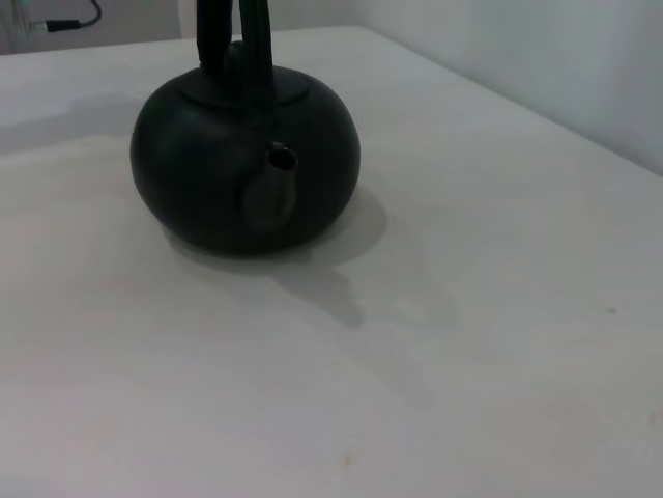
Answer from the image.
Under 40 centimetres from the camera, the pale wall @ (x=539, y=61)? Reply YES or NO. NO
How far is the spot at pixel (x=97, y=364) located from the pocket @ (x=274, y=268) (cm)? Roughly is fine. I'd need a view that shows the pocket, and this one doesn't.
